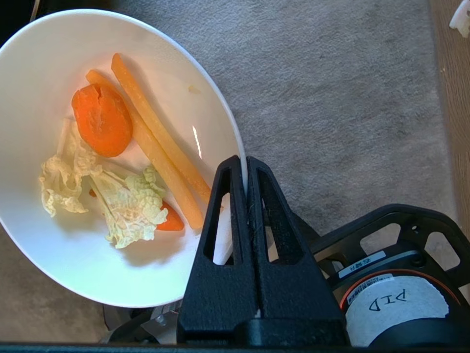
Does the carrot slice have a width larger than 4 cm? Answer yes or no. No
